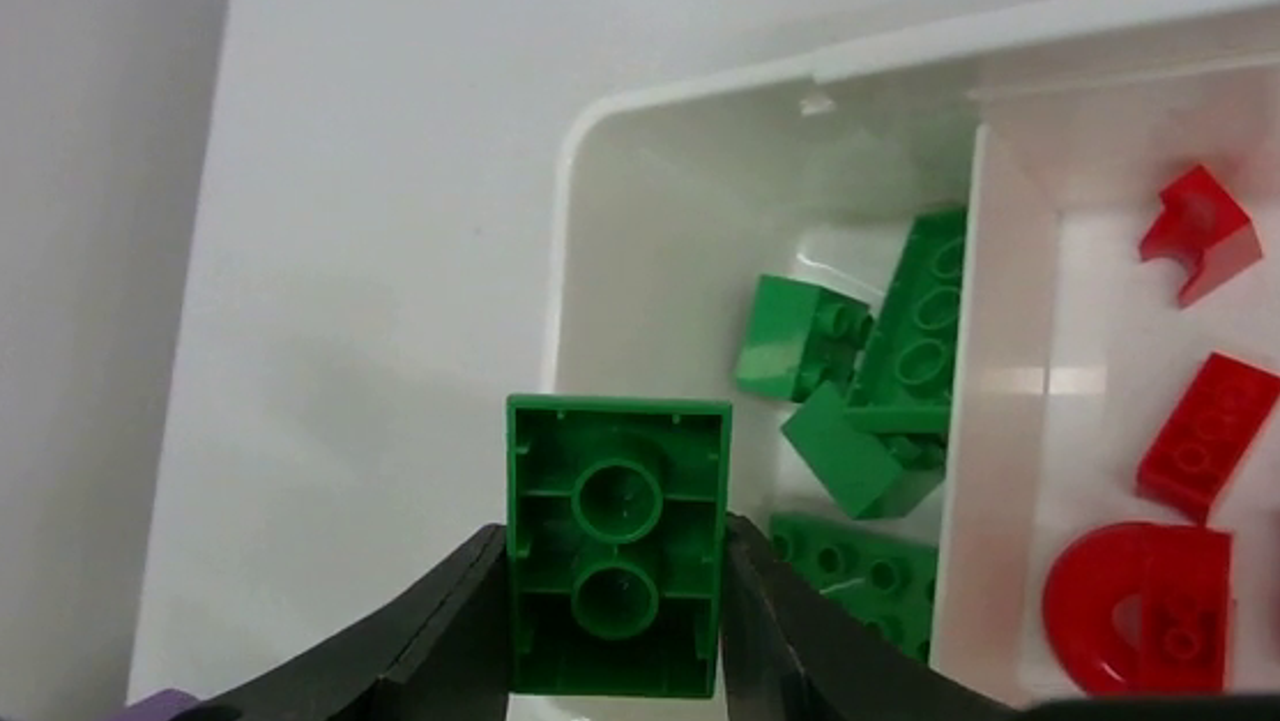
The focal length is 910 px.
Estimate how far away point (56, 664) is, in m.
0.57
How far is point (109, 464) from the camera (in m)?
0.57
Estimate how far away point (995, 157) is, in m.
0.18
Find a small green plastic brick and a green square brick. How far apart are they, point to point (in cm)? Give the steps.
Small green plastic brick: at (806, 328), depth ~ 23.6 cm
Green square brick: at (878, 477), depth ~ 22.1 cm
Offset in the image plane ~ 4.1 cm
Depth offset = 23.6 - 22.1 = 1.5 cm
Total distance = sqrt(offset in the image plane**2 + depth offset**2) = sqrt(4.1**2 + 1.5**2) = 4.4 cm
